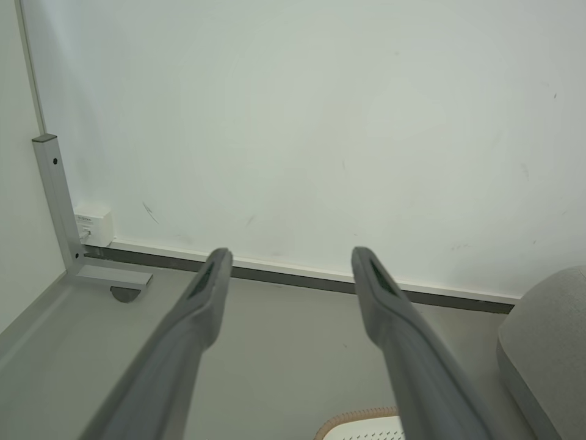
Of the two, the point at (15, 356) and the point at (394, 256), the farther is the point at (394, 256).
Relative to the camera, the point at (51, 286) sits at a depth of 60.3cm.
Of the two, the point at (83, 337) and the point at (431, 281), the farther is the point at (431, 281).
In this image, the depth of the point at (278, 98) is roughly 63.8cm.
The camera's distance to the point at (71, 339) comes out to 59.6cm.
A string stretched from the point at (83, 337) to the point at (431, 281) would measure 89.4cm.
